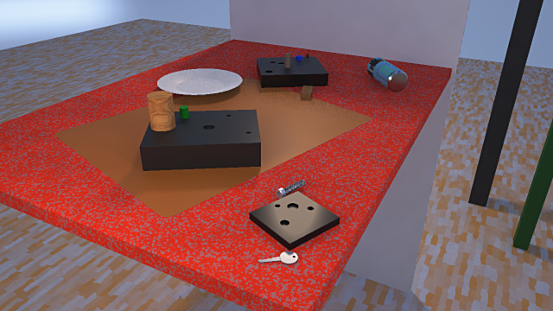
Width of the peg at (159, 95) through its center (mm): 42 millimetres
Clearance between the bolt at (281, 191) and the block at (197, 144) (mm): 85 millimetres
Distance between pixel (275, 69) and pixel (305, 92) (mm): 143 millimetres
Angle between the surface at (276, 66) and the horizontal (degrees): 0°
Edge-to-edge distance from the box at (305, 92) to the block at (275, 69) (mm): 31 millimetres
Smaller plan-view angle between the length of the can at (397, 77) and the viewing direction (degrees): 12°
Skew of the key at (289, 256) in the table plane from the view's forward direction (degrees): 72°
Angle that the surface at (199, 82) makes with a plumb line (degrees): 89°
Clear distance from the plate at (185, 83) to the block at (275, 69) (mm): 46 millimetres
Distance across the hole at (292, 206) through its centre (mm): 16 millimetres
